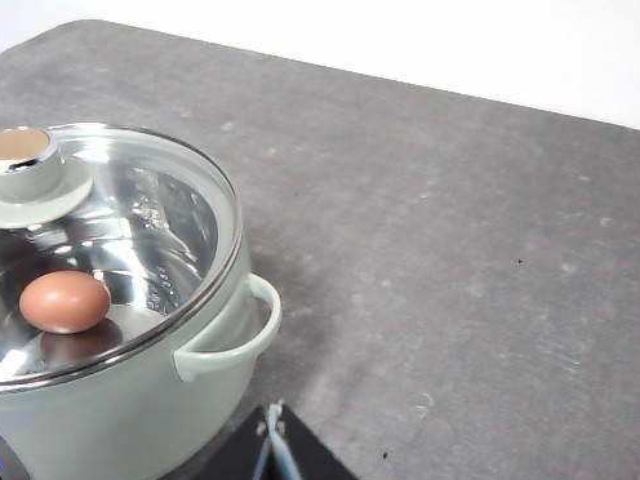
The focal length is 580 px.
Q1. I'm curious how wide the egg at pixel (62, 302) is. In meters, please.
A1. roughly 0.06 metres

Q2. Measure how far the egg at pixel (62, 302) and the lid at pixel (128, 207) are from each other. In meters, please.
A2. roughly 0.09 metres

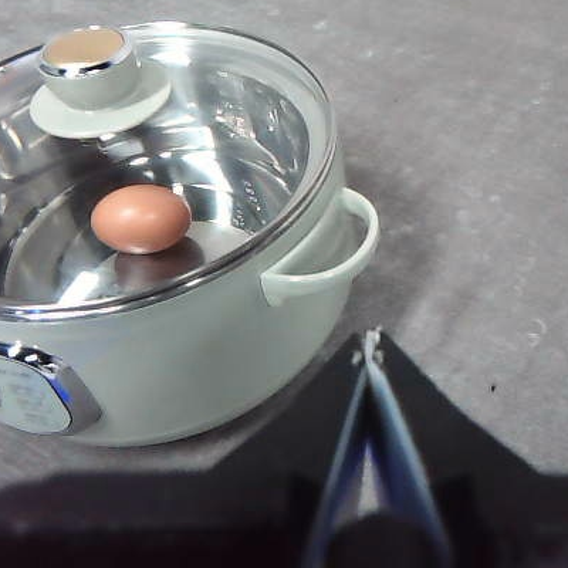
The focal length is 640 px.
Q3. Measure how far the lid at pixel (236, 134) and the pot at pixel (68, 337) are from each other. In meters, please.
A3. roughly 0.19 metres

